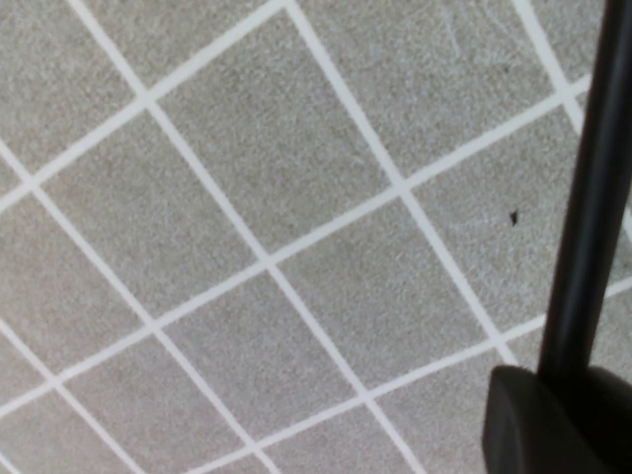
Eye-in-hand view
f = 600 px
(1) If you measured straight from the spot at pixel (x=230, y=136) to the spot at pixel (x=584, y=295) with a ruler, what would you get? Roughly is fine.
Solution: about 8 cm
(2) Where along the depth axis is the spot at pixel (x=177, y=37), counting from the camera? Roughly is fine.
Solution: about 13 cm
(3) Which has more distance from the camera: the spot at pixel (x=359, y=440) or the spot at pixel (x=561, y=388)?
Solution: the spot at pixel (x=359, y=440)
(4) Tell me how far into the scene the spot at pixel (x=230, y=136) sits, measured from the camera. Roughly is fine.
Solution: about 14 cm
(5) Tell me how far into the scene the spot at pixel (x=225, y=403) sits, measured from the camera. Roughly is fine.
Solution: about 16 cm
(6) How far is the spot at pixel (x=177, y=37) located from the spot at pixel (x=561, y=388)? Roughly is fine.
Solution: about 10 cm
